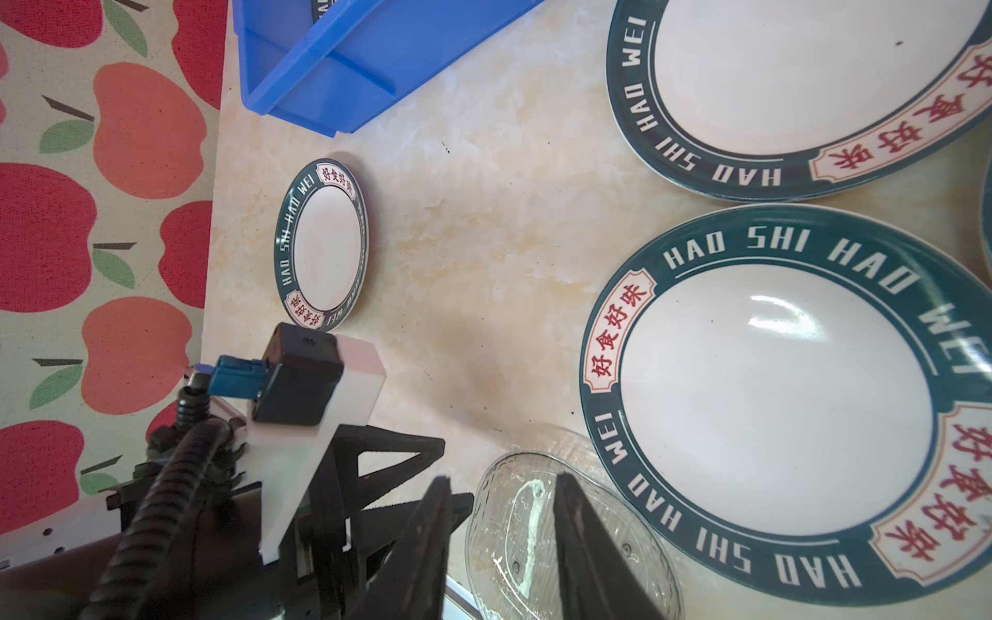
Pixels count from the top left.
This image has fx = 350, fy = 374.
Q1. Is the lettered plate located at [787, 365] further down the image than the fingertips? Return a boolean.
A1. False.

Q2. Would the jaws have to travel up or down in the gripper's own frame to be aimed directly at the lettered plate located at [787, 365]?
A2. Down.

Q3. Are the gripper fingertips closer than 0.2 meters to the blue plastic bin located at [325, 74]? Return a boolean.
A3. False

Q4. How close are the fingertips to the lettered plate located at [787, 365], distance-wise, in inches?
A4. Roughly 6.8 inches.

